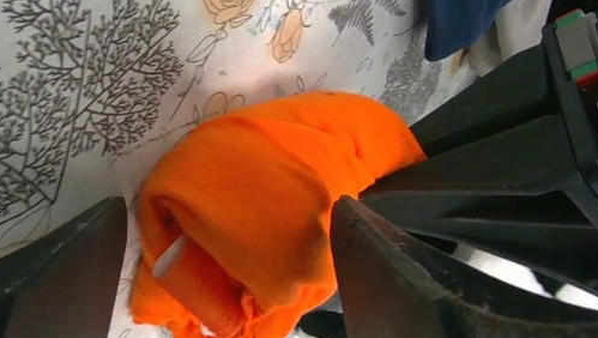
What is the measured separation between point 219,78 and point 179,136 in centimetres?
2.2

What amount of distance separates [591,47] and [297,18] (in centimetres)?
8.7

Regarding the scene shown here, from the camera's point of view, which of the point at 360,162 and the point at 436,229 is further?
the point at 436,229

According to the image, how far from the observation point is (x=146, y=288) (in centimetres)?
16.4

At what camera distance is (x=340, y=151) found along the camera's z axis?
0.517ft

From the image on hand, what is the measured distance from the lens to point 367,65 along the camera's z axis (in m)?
0.244

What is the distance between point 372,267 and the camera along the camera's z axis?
0.103 m

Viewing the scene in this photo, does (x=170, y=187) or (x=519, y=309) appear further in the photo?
(x=170, y=187)

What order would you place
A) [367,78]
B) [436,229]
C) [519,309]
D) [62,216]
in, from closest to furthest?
[519,309]
[62,216]
[436,229]
[367,78]

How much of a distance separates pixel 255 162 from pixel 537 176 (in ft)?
0.237

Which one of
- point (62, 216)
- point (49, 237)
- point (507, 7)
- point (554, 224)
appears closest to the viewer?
point (49, 237)

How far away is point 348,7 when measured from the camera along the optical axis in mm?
205

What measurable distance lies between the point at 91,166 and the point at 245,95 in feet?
0.201

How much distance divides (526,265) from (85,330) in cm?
14.3

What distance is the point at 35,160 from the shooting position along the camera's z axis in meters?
0.115

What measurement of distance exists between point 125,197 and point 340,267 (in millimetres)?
65

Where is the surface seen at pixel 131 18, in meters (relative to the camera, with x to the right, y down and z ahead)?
(-0.041, -0.036, 0.120)

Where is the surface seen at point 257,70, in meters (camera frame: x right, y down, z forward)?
(-0.015, -0.033, 0.173)

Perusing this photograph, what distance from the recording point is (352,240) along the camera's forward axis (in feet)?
0.385

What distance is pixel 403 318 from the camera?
3.39 inches

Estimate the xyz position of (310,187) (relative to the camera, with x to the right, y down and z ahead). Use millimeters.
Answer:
(3, 5, 147)

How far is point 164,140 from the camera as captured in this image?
15.1 cm

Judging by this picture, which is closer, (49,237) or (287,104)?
(49,237)
